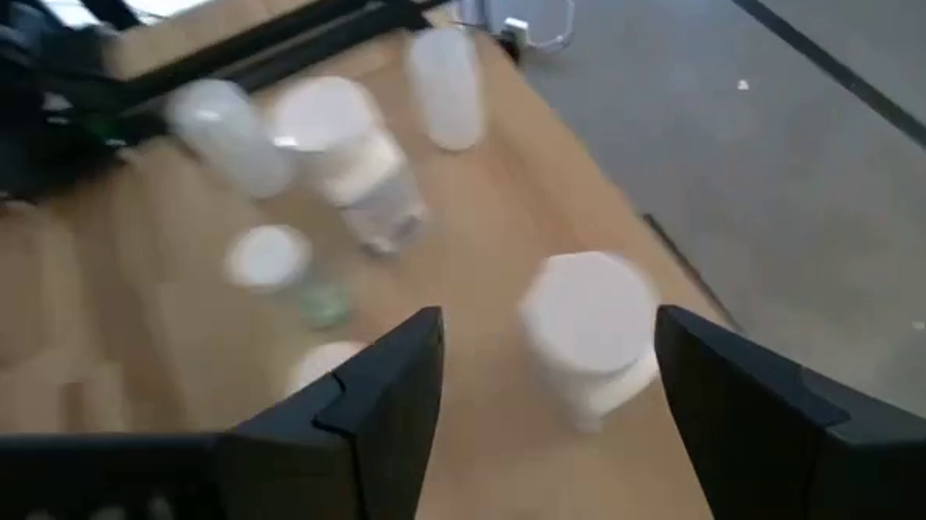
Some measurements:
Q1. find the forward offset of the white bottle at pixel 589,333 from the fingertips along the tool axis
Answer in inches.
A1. about 1.4 inches

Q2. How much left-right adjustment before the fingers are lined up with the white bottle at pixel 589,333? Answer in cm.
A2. 1.3 centimetres to the right

